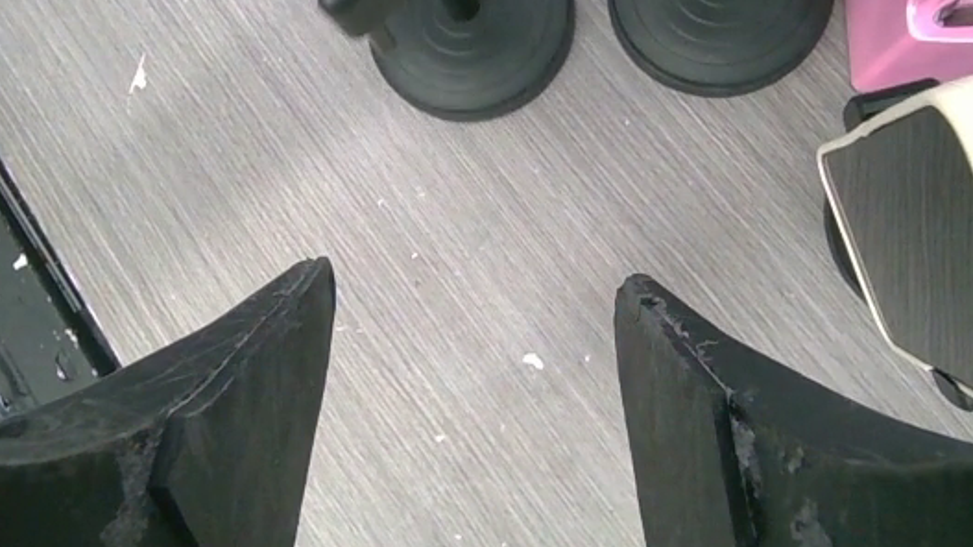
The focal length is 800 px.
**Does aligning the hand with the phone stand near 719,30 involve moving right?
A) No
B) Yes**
B

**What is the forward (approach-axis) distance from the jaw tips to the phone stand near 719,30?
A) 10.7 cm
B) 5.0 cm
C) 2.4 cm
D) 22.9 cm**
D

